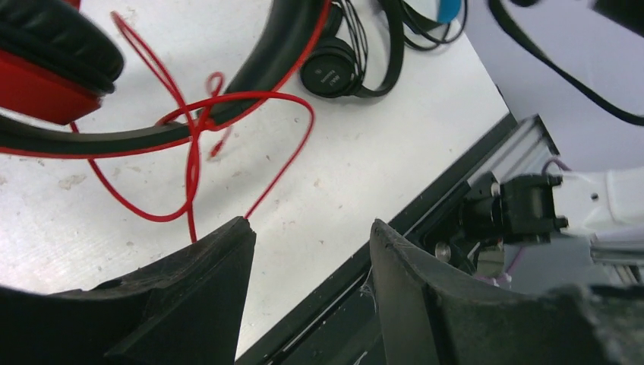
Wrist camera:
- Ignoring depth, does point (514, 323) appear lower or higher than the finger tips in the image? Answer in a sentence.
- In the image, point (514, 323) appears lower than the finger tips.
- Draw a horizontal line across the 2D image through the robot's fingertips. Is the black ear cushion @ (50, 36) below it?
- Nope.
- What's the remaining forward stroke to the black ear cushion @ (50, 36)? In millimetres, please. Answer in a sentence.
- For the fingertips to be even with the black ear cushion @ (50, 36), the arm must advance 13 millimetres.
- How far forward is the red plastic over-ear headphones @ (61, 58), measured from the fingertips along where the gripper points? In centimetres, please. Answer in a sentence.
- In the pointing direction, the distance still to close between the jaws and the red plastic over-ear headphones @ (61, 58) is 1.2 centimetres.
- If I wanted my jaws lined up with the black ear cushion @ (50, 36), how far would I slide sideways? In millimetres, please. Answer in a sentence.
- In the left-right direction, the black ear cushion @ (50, 36) is displaced from the claw by 75 millimetres left.
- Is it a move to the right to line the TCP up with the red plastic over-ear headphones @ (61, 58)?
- Nope.
